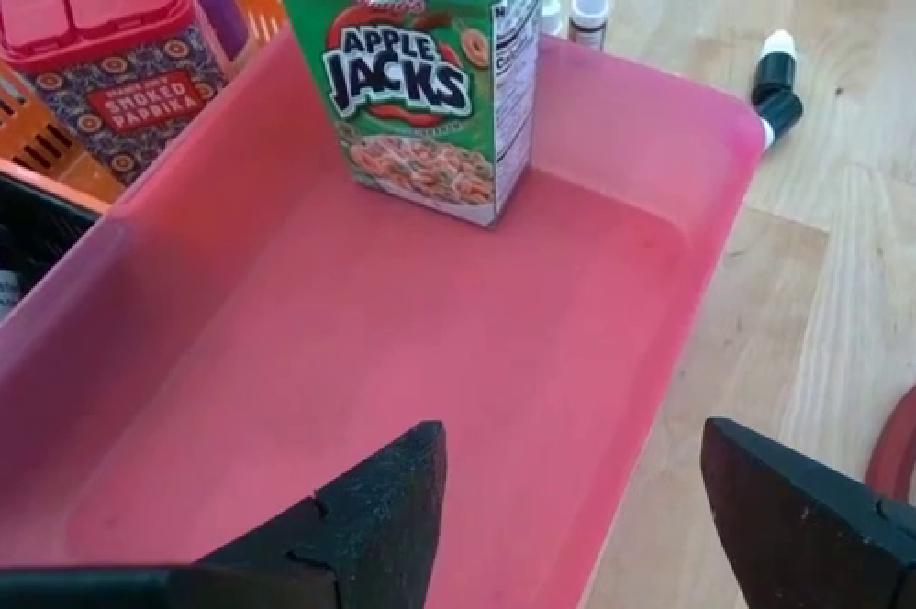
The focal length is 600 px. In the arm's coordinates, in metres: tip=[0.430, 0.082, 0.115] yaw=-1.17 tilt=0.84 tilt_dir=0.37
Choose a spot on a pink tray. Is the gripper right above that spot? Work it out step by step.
Pink tray: at (276, 314)
Going straight down, the gripper lands at: (535, 544)
Gap right in the picture ≈ -0.107 m
Gap up in the picture ≈ 0.091 m
Picture right, in the arm's axes = (cos(yaw), sin(yaw)) = (cos(-1.17), sin(-1.17)) = (0.390, -0.921)
Picture up, in the arm's axes = (-sin(yaw), cos(yaw)) = (0.921, 0.390)
Move = gap right × picture right + gap up × picture up = -0.107 × (0.390, -0.921) + 0.091 × (0.921, 0.390) = (0.042, 0.134) m
New position = tip + move = (0.430, 0.082) + (0.042, 0.134) = (0.472, 0.216) m
Length of the move = √(0.042² + 0.134²) = 0.140 m
Lined up (within 0.02 m)? 0.140 ≥ 0.02, so no
